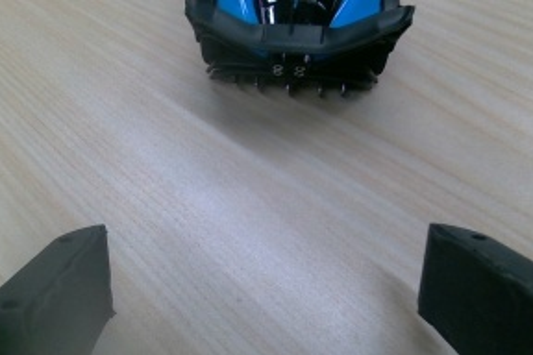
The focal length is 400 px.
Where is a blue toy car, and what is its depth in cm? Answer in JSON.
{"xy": [297, 43], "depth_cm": 11.5}
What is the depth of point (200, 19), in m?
0.122
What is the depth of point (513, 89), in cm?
14.0
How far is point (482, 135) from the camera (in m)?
0.132
